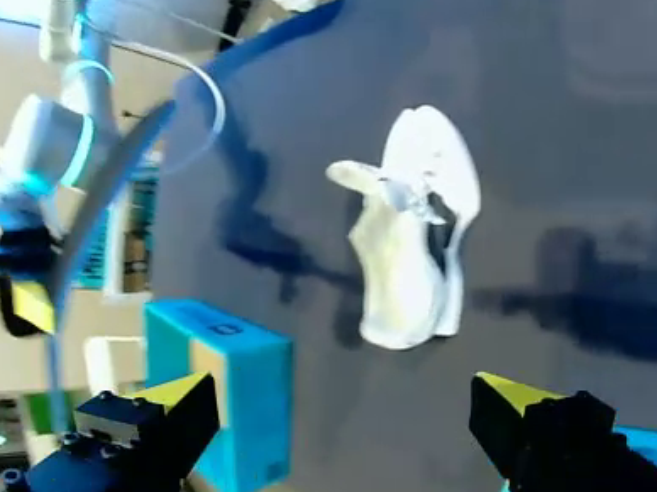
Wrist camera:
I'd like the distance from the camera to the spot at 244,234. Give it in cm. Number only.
70.6
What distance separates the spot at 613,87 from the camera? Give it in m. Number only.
0.285
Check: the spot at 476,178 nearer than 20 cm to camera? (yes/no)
no
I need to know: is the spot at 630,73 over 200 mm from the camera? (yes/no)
yes
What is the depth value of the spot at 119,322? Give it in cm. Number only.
228.5
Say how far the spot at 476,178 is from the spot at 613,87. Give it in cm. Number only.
21.6
